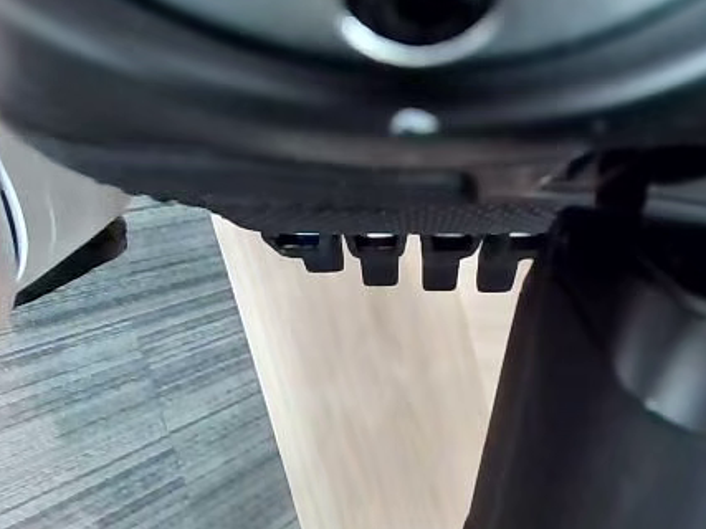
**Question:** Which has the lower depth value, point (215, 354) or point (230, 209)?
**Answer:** point (230, 209)

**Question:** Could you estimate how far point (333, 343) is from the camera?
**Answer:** 0.651m

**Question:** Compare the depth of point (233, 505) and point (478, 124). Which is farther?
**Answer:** point (233, 505)

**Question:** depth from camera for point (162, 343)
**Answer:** 0.595m

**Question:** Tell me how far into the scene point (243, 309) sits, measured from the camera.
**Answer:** 0.643m

